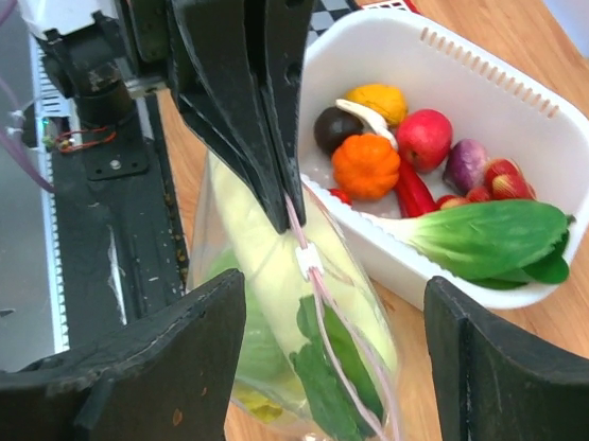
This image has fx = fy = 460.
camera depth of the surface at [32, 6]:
17.7 inches
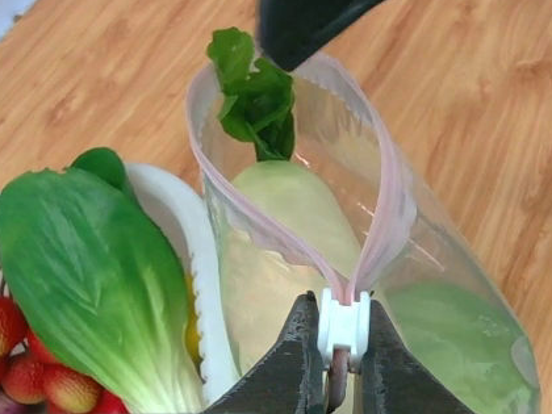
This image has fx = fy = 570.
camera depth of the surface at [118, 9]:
27.5 inches
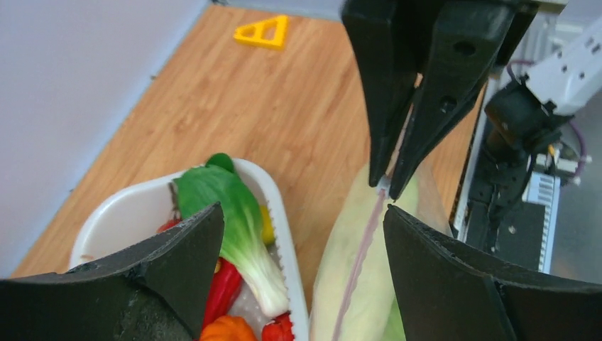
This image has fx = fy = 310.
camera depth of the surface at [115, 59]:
26.1 inches
